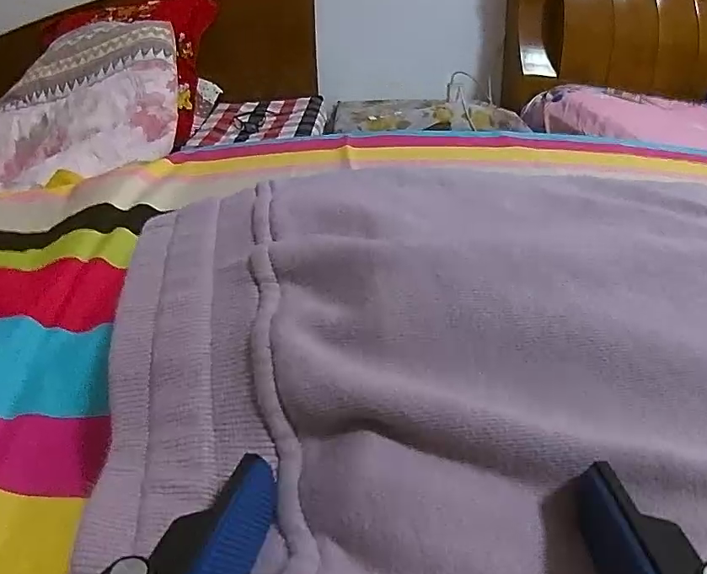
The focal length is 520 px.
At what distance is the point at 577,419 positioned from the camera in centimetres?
12.3

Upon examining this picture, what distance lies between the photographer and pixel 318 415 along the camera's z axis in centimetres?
13.5

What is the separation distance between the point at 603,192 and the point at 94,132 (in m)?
1.13

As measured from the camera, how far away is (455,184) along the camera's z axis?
0.24m

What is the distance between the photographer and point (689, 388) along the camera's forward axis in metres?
0.13

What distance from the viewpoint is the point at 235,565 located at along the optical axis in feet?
0.29

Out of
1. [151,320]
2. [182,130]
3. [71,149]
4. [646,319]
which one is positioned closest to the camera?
[646,319]

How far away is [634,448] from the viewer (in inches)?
4.37

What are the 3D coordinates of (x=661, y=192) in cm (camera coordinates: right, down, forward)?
(16.0, -5.5, 24.1)

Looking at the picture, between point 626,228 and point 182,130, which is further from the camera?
point 182,130

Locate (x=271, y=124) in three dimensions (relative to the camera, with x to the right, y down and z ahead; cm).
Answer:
(-22.8, -44.0, 136.0)

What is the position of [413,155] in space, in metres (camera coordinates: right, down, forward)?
(0.057, -0.131, 0.507)

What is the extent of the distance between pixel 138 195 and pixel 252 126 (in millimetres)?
970

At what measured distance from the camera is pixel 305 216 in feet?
0.70

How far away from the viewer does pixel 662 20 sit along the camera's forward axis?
4.443 feet

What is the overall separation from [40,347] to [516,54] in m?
1.60

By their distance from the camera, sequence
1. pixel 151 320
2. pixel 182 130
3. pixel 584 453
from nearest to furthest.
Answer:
1. pixel 584 453
2. pixel 151 320
3. pixel 182 130

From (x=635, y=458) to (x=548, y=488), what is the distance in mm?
24

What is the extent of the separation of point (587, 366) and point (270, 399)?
90 millimetres

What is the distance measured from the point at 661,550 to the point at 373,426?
76mm

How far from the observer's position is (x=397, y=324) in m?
0.15

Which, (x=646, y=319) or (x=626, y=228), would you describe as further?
(x=626, y=228)

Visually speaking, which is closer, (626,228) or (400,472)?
(400,472)
